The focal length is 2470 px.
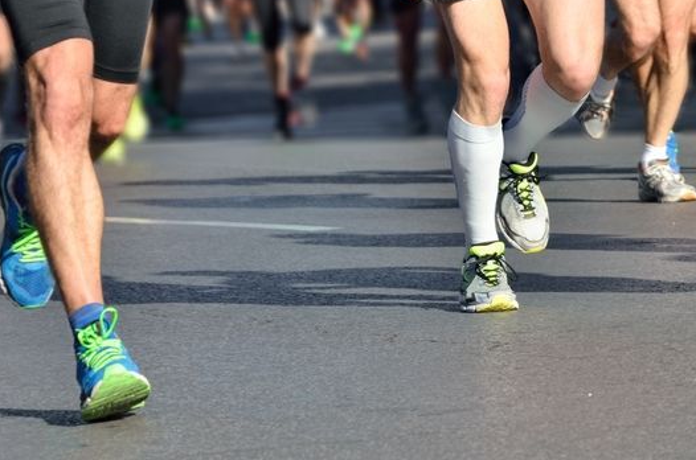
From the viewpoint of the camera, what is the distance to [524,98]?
23.9 ft

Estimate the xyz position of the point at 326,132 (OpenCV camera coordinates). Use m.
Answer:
(-0.15, -0.67, 17.07)

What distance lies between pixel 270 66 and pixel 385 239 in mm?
7916

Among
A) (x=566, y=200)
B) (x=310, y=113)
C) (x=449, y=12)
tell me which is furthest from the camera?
(x=310, y=113)

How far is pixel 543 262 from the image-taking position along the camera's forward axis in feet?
25.9

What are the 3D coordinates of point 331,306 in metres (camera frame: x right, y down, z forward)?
(-0.05, 0.22, 7.13)

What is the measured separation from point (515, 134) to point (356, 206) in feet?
9.55

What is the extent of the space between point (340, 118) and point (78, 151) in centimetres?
1316

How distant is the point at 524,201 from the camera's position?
7350 mm

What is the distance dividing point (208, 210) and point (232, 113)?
10.1 meters

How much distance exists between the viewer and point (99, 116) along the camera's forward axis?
602 centimetres

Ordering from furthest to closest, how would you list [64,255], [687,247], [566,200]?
1. [566,200]
2. [687,247]
3. [64,255]

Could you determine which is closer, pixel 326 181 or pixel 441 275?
pixel 441 275

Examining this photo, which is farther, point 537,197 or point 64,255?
point 537,197

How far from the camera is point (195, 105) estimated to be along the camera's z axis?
21880 millimetres

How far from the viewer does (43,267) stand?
6166 millimetres

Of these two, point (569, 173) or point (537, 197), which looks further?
point (569, 173)

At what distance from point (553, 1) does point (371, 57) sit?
21982mm

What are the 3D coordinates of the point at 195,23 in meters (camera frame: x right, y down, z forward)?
(-2.33, -3.17, 37.88)

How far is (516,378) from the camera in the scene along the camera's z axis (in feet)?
18.7

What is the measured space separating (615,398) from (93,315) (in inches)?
45.7

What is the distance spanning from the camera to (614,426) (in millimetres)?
5053

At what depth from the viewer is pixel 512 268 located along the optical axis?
7302 millimetres
